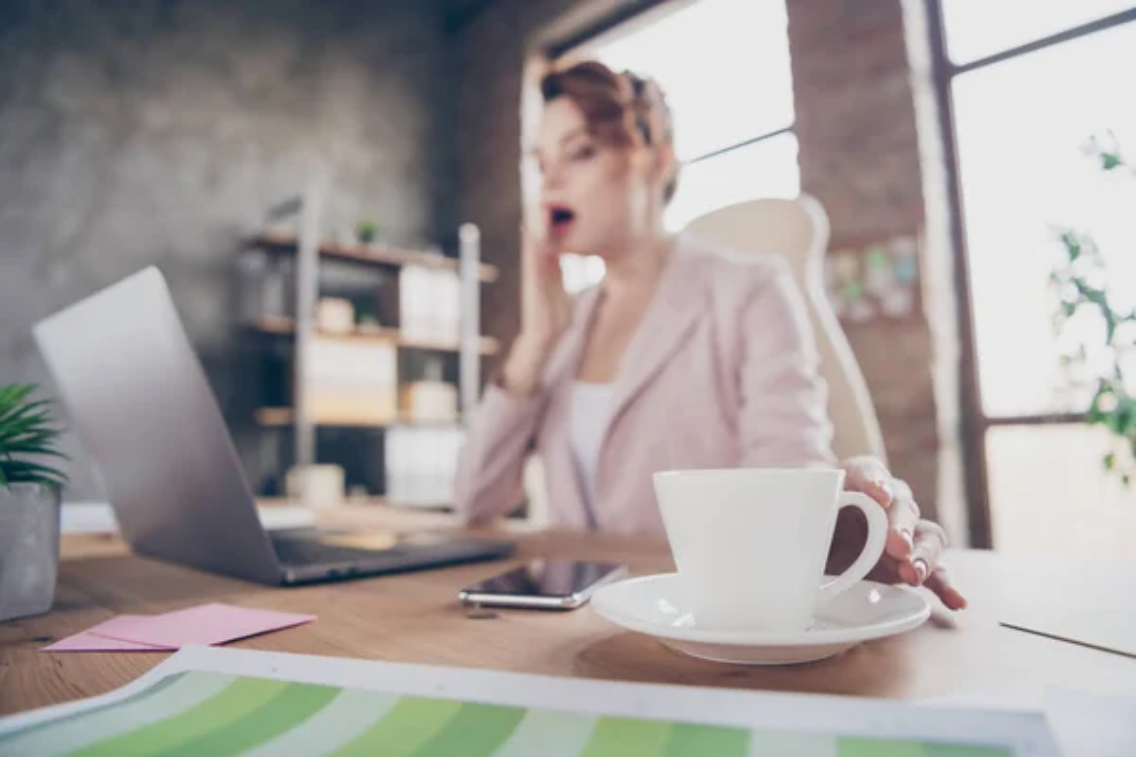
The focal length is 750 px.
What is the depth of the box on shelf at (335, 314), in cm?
351.8
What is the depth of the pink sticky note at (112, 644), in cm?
44.4
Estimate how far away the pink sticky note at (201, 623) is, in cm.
48.1
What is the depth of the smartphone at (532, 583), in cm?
56.2
